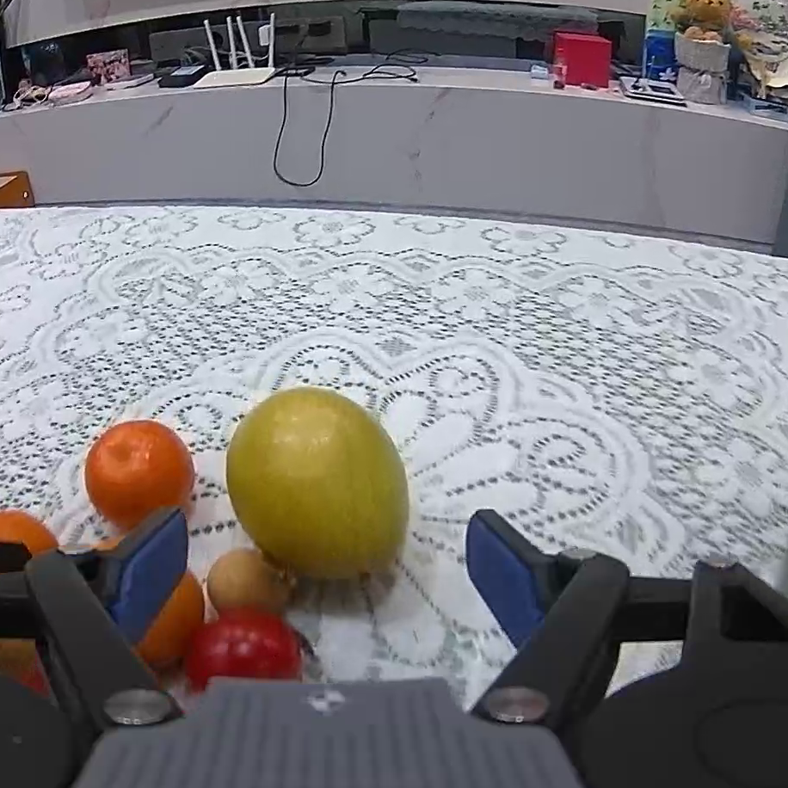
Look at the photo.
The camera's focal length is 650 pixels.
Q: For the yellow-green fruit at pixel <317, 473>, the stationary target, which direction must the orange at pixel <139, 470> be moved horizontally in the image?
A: right
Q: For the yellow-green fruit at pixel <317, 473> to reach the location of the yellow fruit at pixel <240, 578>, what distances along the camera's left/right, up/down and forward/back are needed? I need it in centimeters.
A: left 2.5; down 3.6; forward 0.5
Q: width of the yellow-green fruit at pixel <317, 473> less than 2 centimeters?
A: no
